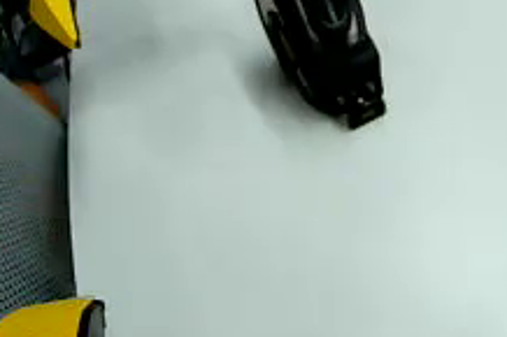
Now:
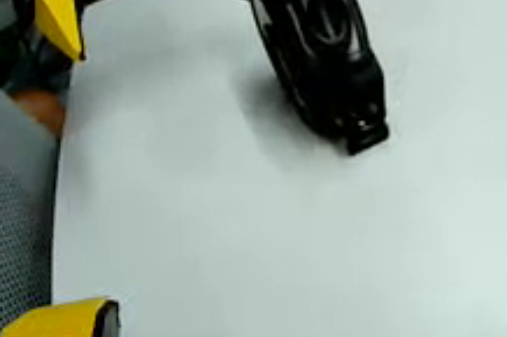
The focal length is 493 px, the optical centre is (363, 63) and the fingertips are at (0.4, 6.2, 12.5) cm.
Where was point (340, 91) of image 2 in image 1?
[341, 72]
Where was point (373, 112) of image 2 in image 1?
[371, 91]
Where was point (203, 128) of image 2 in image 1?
[205, 110]
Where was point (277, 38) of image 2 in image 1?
[282, 24]
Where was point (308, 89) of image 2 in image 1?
[310, 70]
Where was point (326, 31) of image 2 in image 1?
[330, 17]
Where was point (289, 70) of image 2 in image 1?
[293, 53]
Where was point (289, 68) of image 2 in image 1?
[293, 51]
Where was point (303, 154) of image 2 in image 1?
[305, 131]
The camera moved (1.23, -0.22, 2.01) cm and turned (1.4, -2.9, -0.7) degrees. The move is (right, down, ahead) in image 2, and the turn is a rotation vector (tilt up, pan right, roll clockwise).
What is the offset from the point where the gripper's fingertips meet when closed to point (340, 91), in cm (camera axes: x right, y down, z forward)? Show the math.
In image 1: (341, 72)
Lens distortion: small
With the camera's turn undone = (341, 72) rotated by (-1.4, 2.9, 0.7) degrees = (366, 84)
Disparity in x = 366 − 340 = 26 px
Pixels from centre = 366 − 363 = 3 px
Depth = (focal length × move right − pixels from centre × move ahead) ÷ disparity = (493 × 1.23 − 3 × 2.01) ÷ 26 = (606.39 − 6.03) ÷ 26 = 600.36 ÷ 26 = 23.1 cm
Right of the camera = (x − centre x) × depth ÷ focal length = (340 − 363) × 23.1 ÷ 493 = -1.1 cm
Down from the camera = (y − centre y) × depth ÷ focal length = (91 − 63) × 23.1 ÷ 493 = 1.3 cm
Offset = (right, down, depth) − fingertips = (-1.1, 1.3, 23.1) − (0.4, 6.2, 12.5) = (-1.5, -4.9, 10.6) cm
Would the fingertips close on that exact spot? no
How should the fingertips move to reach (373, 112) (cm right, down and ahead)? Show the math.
In image 1: (371, 91)
Lens distortion: small
With the camera's turn undone = (371, 91) rotated by (-1.4, 2.9, 0.7) degrees = (396, 103)
Disparity in x = 396 − 373 = 23 px
Pixels from centre = 396 − 363 = 33 px
Depth = (focal length × move right − pixels from centre × move ahead) ÷ disparity = (493 × 1.23 − 33 × 2.01) ÷ 23 = (606.39 − 66.33) ÷ 23 = 540.06 ÷ 23 = 23.5 cm
Right of the camera = (x − centre x) × depth ÷ focal length = (373 − 363) × 23.5 ÷ 493 = 0.5 cm
Down from the camera = (y − centre y) × depth ÷ focal length = (112 − 63) × 23.5 ÷ 493 = 2.3 cm
Offset = (right, down, depth) − fingertips = (0.5, 2.3, 23.5) − (0.4, 6.2, 12.5) = (0.1, -3.9, 11.0) cm
Would the fingertips close on that exact spot? no
